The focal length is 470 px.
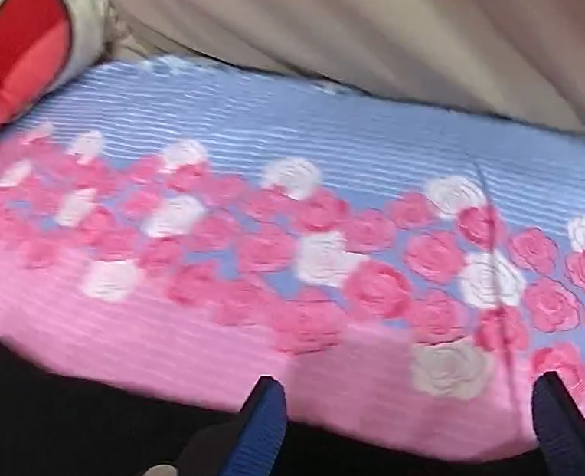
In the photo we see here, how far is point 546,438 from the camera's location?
92 mm

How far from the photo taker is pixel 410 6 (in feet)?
0.84

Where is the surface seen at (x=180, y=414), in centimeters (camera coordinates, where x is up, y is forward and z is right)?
(-6.9, 17.7, -4.8)

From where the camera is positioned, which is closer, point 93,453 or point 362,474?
point 362,474

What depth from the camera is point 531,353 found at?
0.19 meters

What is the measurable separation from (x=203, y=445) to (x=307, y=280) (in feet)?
0.51

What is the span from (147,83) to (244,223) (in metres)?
0.23

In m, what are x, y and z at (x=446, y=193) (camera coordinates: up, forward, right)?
(0.027, 0.267, 0.090)

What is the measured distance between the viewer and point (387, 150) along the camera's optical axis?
30.1 centimetres

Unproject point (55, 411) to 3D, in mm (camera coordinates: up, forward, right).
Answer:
(-74, 185, -112)

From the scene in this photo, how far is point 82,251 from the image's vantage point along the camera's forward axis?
28.4 cm

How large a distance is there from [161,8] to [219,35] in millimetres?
62

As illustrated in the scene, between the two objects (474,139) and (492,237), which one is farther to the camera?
(474,139)

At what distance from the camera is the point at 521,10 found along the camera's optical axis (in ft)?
0.70

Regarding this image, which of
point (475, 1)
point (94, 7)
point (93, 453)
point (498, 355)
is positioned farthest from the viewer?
point (94, 7)

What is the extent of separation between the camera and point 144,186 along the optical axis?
317 millimetres

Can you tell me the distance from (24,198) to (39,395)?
0.20 m

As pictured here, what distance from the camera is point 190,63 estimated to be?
0.42 m

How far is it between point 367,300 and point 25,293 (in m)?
0.22

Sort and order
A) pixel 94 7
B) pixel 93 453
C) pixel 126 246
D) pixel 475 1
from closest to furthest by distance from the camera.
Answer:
pixel 93 453, pixel 475 1, pixel 126 246, pixel 94 7

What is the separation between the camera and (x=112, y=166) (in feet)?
1.12

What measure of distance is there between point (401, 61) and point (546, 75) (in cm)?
9.8

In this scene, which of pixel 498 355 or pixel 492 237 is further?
pixel 492 237
